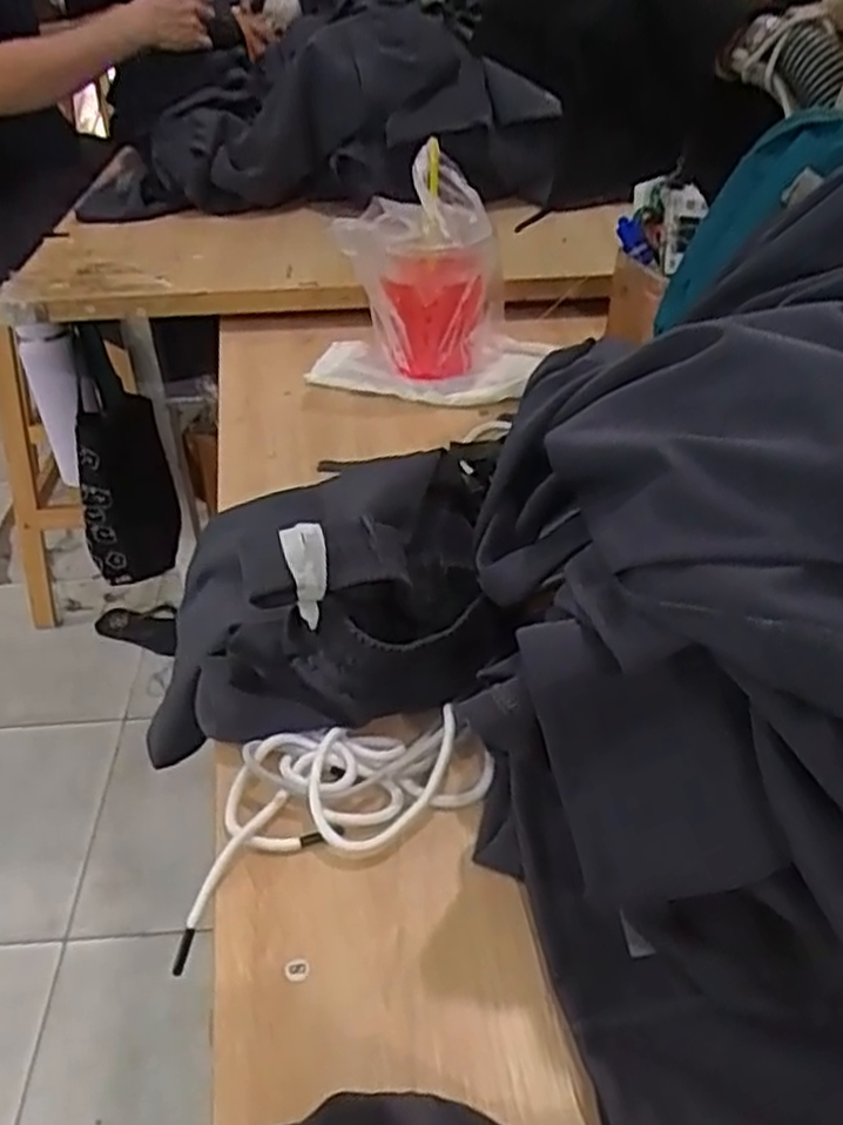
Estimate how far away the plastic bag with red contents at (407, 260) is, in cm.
86.6
